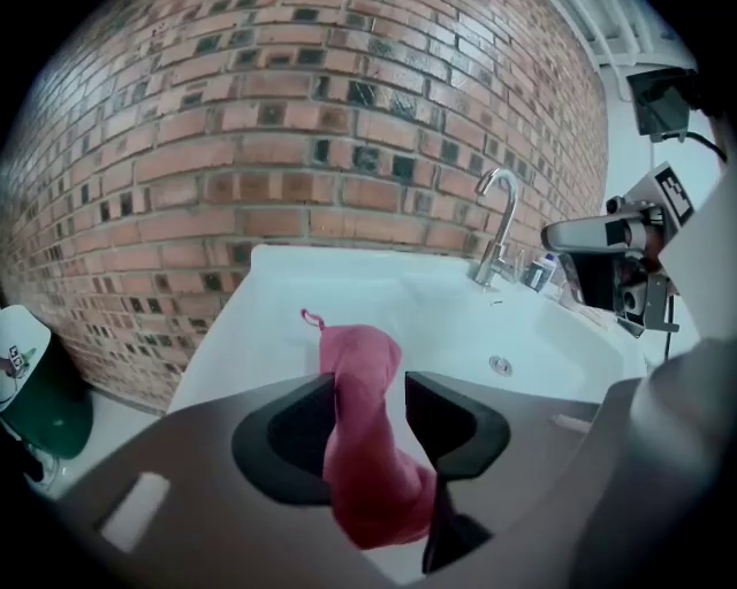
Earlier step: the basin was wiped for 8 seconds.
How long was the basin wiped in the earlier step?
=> 8 seconds
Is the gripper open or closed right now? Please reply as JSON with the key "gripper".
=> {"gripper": "closed"}
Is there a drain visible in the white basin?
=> Yes, there is.
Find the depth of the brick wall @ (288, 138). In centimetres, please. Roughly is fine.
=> 21
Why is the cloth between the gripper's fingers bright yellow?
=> The cloth between the fingers is actually pink, not yellow.
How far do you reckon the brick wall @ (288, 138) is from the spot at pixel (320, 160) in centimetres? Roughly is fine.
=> 7
